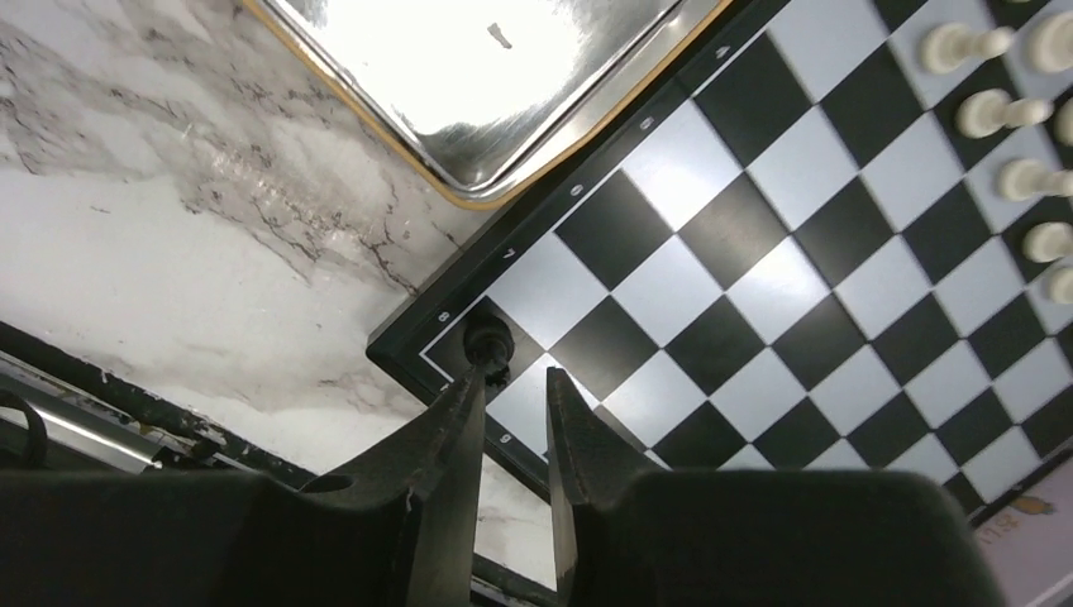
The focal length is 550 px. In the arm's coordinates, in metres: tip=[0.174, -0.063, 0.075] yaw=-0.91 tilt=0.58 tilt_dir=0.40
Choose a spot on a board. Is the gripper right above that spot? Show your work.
Board: at (769, 278)
Spot straight below the gripper: (498, 324)
Error right in the picture ≈ 0.103 m
Error up in the picture ≈ 0.011 m
Picture right, in the arm's axes = (cos(yaw), sin(yaw)) = (cos(-0.91), sin(-0.91)) = (0.614, -0.790)
Picture up, in the arm's axes = (-sin(yaw), cos(yaw)) = (0.790, 0.614)
Move = error right × picture right + error up × picture up = 0.103 × (0.614, -0.790) + 0.011 × (0.790, 0.614) = (0.072, -0.075) m
Target = tip + move = (0.174, -0.063) + (0.072, -0.075) = (0.246, -0.138) m
Length of the move = √(0.072² + (-0.075)²) = 0.104 m
Lined up (within 0.02 m)? 0.104 ≥ 0.02, so no
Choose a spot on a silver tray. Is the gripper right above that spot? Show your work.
Silver tray: at (486, 81)
Spot straight below the gripper: (498, 324)
Error right in the picture ≈ -0.001 m
Error up in the picture ≈ 0.080 m
Picture right, in the arm's axes = (cos(yaw), sin(yaw)) = (cos(-0.91), sin(-0.91)) = (0.614, -0.790)
Picture up, in the arm's axes = (-sin(yaw), cos(yaw)) = (0.790, 0.614)
Move = error right × picture right + error up × picture up = -0.001 × (0.614, -0.790) + 0.080 × (0.790, 0.614) = (0.063, 0.050) m
Target = tip + move = (0.174, -0.063) + (0.063, 0.050) = (0.237, -0.013) m
Length of the move = √(0.063² + 0.050²) = 0.080 m
Lined up (within 0.02 m)? 0.080 ≥ 0.02, so no
